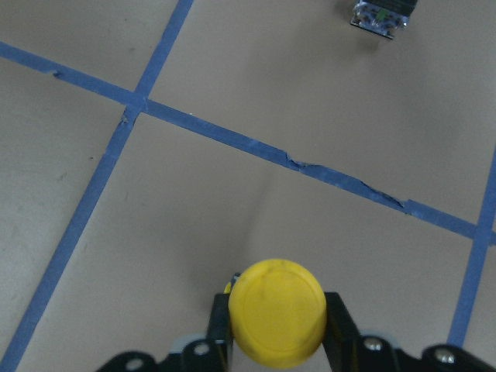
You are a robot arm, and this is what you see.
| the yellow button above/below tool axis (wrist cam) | Up by 0.6 inches |
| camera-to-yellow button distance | 5.7 inches |
